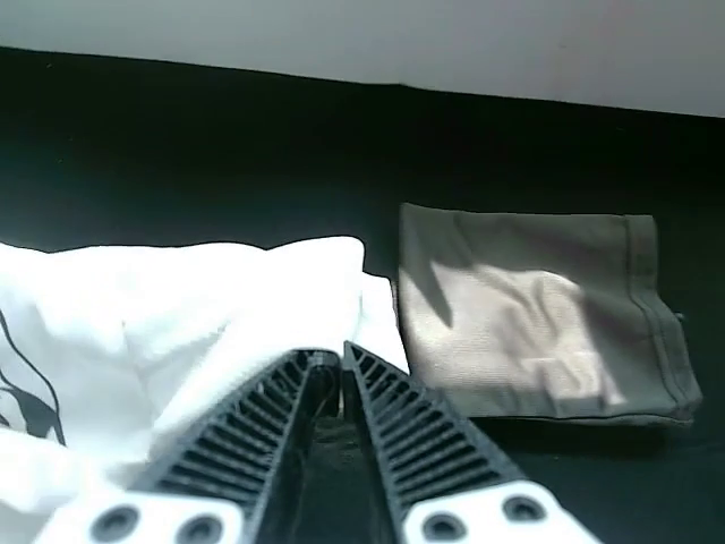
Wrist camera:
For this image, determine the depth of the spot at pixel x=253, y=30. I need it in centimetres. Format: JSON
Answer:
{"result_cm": 39.6}
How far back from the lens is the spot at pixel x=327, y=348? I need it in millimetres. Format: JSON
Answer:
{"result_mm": 137}
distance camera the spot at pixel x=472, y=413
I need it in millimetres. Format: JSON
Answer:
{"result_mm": 293}
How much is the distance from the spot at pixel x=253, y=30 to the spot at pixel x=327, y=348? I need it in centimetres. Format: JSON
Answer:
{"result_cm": 34.1}
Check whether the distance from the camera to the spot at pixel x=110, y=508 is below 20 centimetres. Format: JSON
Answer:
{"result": true}
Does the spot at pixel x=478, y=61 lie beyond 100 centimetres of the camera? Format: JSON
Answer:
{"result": false}
